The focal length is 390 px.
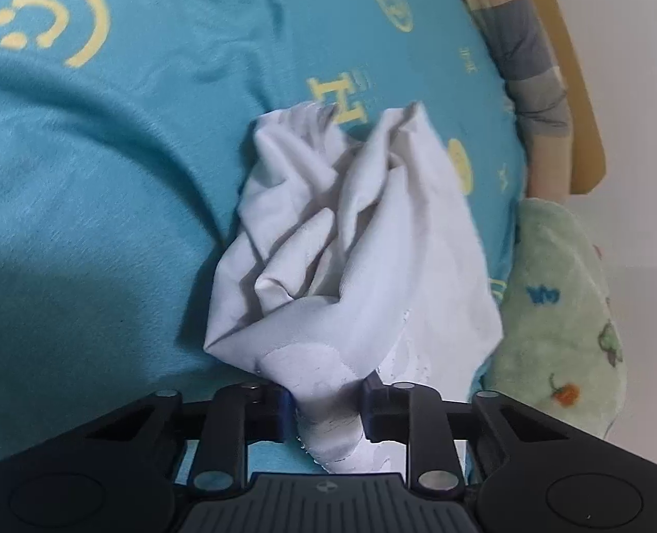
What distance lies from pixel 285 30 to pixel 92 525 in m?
0.268

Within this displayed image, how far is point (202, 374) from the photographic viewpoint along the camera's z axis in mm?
173

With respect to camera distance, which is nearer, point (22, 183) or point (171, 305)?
point (22, 183)

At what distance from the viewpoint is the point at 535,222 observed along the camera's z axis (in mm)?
550

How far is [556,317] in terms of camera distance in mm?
491

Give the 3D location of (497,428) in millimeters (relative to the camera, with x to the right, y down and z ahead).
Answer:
(38, 36, 74)

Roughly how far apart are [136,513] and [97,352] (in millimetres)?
112

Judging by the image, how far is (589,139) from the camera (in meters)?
0.901

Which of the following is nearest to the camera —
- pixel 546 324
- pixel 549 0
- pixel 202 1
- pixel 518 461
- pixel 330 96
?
pixel 518 461

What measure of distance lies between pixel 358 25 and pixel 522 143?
572 millimetres

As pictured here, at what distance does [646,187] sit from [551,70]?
2.203 feet

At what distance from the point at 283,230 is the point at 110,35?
0.434 feet

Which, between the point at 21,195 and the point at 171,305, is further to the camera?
the point at 171,305

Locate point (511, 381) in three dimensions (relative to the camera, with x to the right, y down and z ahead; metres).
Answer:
(0.254, 0.158, 0.476)

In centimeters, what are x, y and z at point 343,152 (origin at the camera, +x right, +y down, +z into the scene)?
(0.8, -6.6, 21.5)

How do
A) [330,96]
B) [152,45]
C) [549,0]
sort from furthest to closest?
[549,0] → [330,96] → [152,45]

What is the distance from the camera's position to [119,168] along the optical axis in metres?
0.145

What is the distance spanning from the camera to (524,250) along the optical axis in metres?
0.543

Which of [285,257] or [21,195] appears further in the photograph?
[285,257]

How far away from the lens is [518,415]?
0.080m

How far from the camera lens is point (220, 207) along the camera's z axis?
0.182m

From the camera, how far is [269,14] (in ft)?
0.695

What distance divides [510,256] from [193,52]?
528mm
